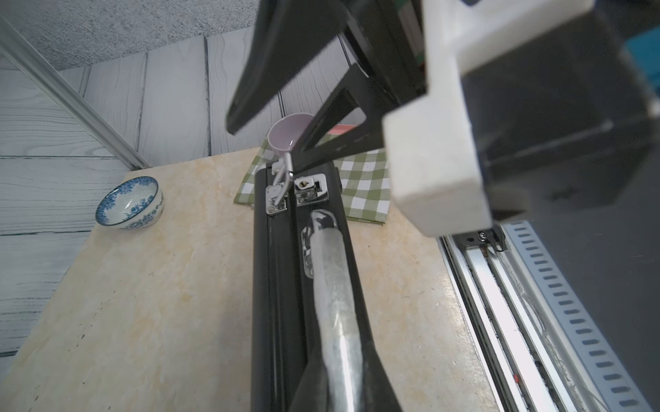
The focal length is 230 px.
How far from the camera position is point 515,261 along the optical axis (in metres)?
0.34

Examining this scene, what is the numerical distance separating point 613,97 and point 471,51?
28 mm

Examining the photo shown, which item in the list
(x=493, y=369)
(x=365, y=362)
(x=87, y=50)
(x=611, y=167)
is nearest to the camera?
(x=611, y=167)

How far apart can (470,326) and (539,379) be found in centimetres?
8.1

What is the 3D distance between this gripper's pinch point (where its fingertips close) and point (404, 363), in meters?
0.24

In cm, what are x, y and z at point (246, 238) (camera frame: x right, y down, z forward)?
(-16.6, 3.4, 42.1)

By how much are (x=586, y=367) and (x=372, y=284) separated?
0.850ft

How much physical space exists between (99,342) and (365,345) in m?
0.48

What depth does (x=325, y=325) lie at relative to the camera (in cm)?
8.0

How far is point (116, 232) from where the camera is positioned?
477 mm

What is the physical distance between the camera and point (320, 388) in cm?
6.6

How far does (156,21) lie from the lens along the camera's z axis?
0.46 m

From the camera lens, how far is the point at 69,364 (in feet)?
1.12

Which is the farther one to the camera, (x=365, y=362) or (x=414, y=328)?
(x=414, y=328)

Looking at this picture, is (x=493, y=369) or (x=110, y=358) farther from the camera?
(x=110, y=358)

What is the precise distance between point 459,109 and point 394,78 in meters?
0.06

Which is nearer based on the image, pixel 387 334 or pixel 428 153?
pixel 428 153

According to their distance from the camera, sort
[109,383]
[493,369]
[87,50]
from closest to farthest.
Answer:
[493,369]
[109,383]
[87,50]

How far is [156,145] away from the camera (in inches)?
23.53

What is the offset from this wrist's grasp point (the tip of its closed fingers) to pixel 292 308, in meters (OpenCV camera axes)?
(-0.025, -0.004, 0.030)

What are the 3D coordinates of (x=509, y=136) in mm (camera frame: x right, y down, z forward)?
(33, -15, 45)

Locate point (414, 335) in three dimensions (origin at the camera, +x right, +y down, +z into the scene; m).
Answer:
(0.100, 0.144, 0.305)

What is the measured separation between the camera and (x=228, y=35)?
48.7cm

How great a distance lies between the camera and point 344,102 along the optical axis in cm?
15.5

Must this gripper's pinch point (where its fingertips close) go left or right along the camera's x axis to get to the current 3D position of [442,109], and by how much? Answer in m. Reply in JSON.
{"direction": "right", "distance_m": 0.024}

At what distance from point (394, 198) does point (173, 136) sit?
2.350 ft

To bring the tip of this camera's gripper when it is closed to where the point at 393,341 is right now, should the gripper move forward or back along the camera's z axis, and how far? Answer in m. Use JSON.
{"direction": "forward", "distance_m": 0.209}
